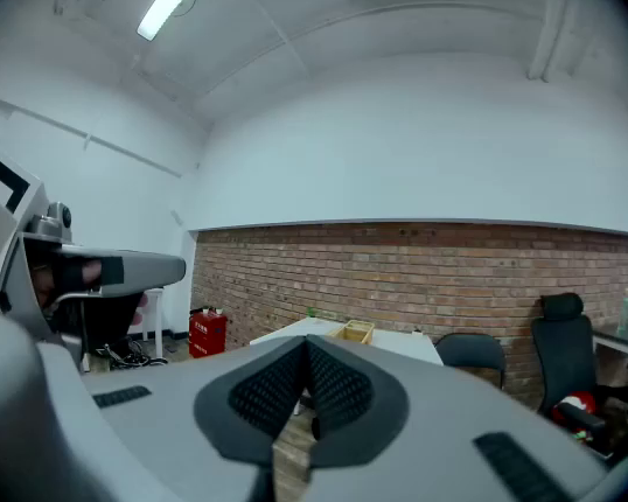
Relative to the camera, the spot at pixel (376, 145) sits at a depth of 3.4 feet.
The depth at the spot at pixel (286, 298) is 4.3 feet.
The real-world distance between the spot at pixel (238, 144) and the spot at pixel (376, 145) is approximately 4.9 feet.
The spot at pixel (201, 232) appears at a camera distance of 6.5 feet.
Seen from the camera, the spot at pixel (245, 248) lies at a depth of 5.2 feet.
The distance from the camera to the spot at pixel (216, 164) comes out to 5.9 feet.
